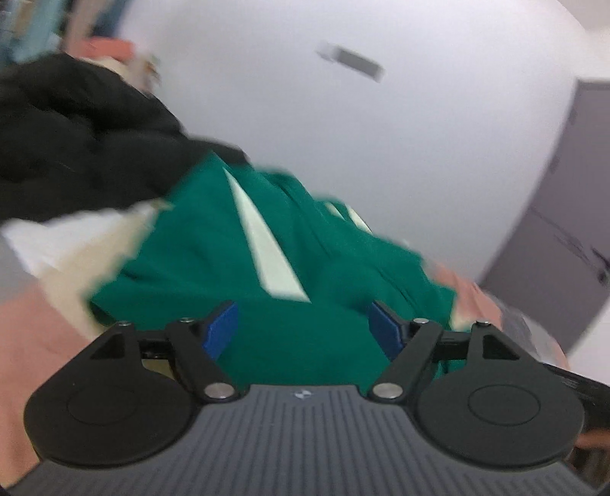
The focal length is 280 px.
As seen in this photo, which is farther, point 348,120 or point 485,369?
point 348,120

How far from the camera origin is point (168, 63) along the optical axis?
1.28 meters

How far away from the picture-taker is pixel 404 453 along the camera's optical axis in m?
0.04

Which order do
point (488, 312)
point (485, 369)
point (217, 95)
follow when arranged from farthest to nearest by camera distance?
point (217, 95) → point (488, 312) → point (485, 369)

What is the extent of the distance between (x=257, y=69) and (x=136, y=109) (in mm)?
1035

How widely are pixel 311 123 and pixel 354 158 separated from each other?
0.30 metres

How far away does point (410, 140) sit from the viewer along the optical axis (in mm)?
1407

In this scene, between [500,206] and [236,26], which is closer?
[236,26]

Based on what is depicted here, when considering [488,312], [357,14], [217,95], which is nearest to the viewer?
[488,312]

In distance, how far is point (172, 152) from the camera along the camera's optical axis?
42.7 centimetres

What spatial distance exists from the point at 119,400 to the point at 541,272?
1.62 metres

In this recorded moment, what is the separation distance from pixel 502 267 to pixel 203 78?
6.759 feet

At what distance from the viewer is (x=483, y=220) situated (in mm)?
1552

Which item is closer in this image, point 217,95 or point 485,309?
point 485,309

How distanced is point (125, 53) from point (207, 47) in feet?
1.69

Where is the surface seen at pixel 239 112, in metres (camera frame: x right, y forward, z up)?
(-0.382, 1.419, 0.744)

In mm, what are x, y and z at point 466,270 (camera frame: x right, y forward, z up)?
(1072, 1725, -160)

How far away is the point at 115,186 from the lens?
0.35 metres

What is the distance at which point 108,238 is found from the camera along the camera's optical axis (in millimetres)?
296

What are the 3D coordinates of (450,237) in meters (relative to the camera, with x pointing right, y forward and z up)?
(0.888, 1.634, 0.058)

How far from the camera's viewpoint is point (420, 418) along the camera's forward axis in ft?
0.16

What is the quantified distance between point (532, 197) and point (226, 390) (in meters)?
1.92

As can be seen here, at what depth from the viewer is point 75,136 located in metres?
0.30
